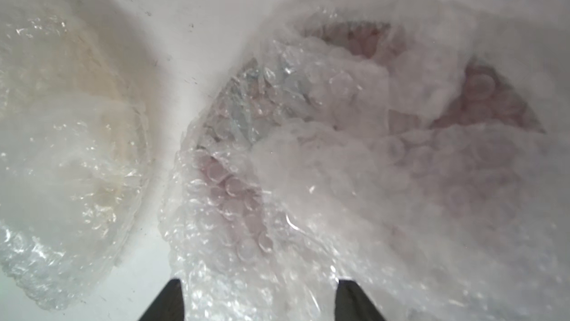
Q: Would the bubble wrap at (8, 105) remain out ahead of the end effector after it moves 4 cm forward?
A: Yes
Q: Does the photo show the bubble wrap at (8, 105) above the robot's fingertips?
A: Yes
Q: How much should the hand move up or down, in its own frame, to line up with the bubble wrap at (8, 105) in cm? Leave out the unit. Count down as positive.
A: -2.5
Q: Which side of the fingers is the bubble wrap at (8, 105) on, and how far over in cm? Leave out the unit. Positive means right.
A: -13.2
